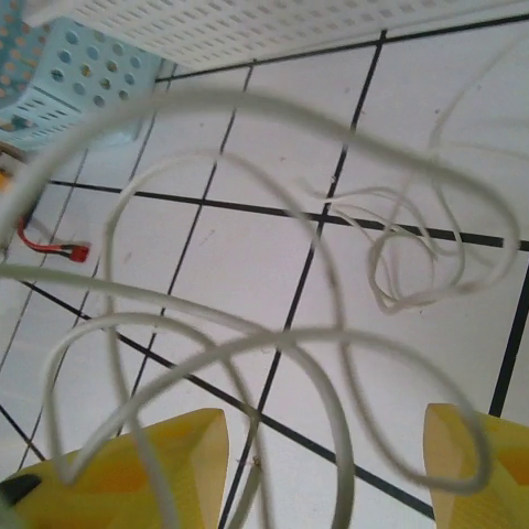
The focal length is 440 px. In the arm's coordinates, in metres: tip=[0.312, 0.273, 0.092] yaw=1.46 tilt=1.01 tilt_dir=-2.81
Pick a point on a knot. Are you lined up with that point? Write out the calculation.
Knot: pixel (413, 265)
Spot straight below the gripper: (450, 439)
Error right in the picture ≈ -0.006 m
Error up in the picture ≈ 0.068 m
Picture right, in the arm's axes = (cos(yaw), sin(yaw)) = (cos(1.46), sin(1.46)) = (0.111, 0.994)
Picture up, in the arm's axes = (-sin(yaw), cos(yaw)) = (-0.994, 0.111)
Move = error right * picture right + error up * picture up = -0.006 * (0.111, 0.994) + 0.068 * (-0.994, 0.111) = (-0.068, 0.002) m
Target = tip + move = (0.312, 0.273) + (-0.068, 0.002) = (0.244, 0.275) m
Length of the move = sqrt((-0.068)^2 + 0.002^2) = 0.068 m
Lined up (within 0.02 m)? 0.068 >= 0.02, so no
